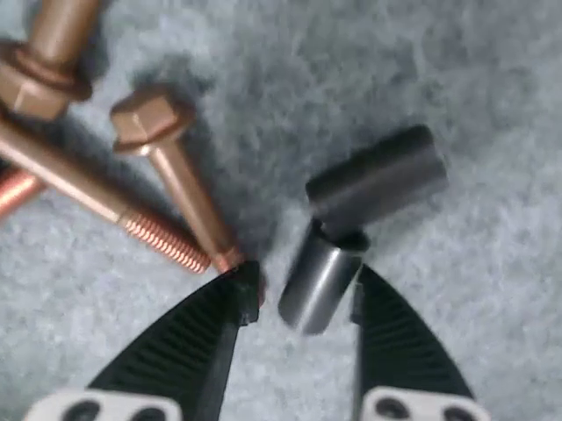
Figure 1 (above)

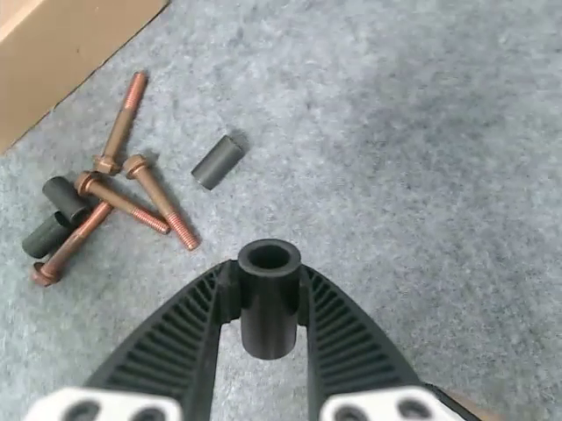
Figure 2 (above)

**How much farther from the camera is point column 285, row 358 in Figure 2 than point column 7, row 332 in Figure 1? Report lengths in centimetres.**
10.9

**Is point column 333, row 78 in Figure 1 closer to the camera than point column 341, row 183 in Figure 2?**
Yes

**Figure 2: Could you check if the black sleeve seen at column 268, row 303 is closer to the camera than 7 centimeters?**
No

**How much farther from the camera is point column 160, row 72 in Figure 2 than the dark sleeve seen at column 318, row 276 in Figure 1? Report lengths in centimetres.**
17.0

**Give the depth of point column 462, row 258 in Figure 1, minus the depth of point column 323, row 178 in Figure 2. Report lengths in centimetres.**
-12.1

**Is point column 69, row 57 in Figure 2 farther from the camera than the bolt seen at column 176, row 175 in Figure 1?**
Yes

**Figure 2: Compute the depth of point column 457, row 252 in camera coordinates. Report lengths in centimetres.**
23.3

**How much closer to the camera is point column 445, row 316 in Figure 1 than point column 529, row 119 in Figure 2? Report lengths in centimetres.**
8.4

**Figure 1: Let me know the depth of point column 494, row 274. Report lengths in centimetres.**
13.7

